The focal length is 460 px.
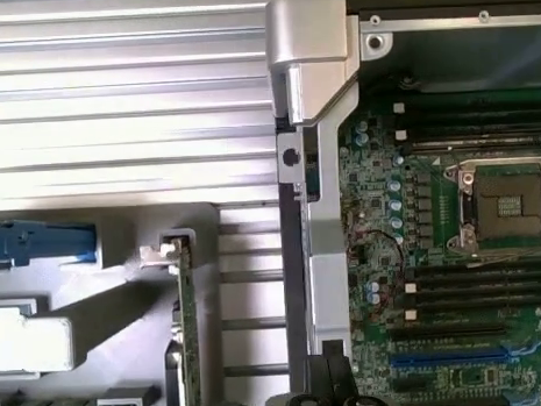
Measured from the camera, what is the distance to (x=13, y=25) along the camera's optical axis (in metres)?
0.393

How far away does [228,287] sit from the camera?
37.6cm

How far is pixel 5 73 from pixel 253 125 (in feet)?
0.686

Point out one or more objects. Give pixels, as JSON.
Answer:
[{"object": "silver metal bracket", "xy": [159, 255]}]

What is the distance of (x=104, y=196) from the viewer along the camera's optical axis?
0.384m

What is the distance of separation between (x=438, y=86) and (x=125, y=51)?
0.822 feet

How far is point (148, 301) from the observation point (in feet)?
1.227

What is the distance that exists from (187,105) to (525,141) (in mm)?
269

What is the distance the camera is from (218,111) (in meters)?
0.381

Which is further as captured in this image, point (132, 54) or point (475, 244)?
point (132, 54)

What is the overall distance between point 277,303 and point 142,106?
0.195 m

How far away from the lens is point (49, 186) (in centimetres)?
38.7

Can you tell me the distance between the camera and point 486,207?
1.144 ft

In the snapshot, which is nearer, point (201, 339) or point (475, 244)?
point (475, 244)

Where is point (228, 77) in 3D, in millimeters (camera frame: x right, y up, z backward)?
(-34, 102, -382)

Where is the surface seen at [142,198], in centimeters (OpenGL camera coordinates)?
(-10.5, 0.3, -38.2)

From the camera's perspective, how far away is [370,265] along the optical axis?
0.352 m

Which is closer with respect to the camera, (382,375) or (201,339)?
(382,375)
